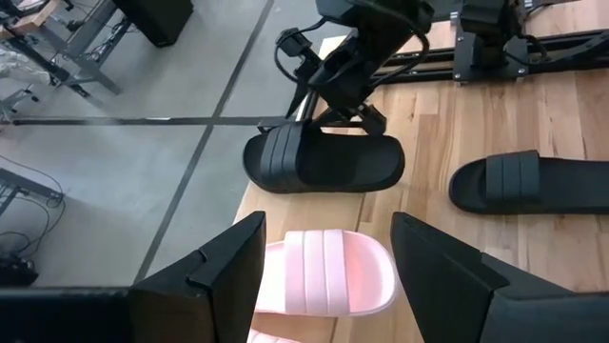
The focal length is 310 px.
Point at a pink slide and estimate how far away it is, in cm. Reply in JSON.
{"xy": [327, 272], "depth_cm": 34.2}
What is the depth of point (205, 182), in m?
2.032
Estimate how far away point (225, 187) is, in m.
1.947
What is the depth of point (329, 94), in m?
0.427
